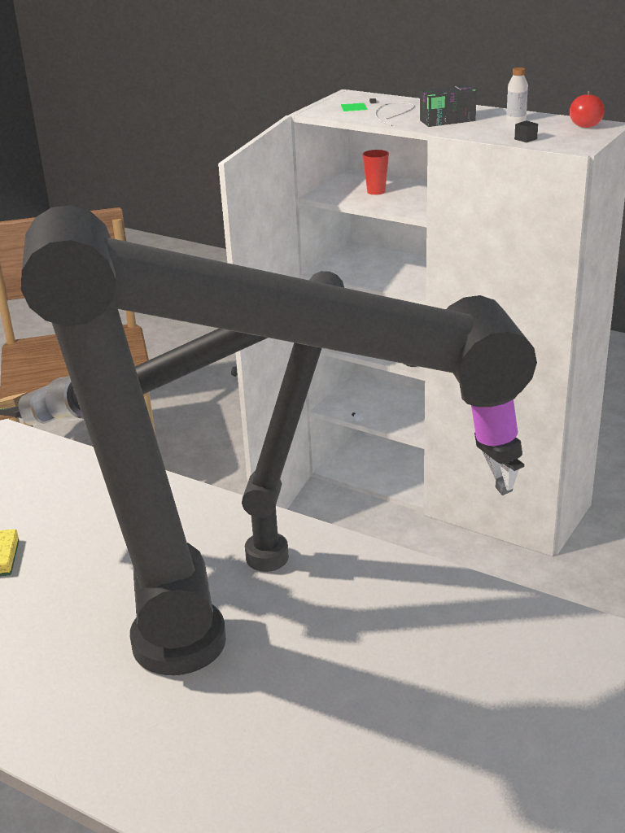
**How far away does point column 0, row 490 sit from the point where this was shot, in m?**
2.03 meters

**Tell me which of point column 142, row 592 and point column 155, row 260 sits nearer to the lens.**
Point column 155, row 260

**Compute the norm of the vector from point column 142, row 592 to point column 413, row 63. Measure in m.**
3.20 meters

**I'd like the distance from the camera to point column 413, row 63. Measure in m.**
4.24 meters

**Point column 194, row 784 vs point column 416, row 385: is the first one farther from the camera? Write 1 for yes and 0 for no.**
0

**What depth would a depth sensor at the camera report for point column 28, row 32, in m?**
5.24 meters

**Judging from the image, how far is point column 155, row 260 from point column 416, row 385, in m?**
2.23 meters

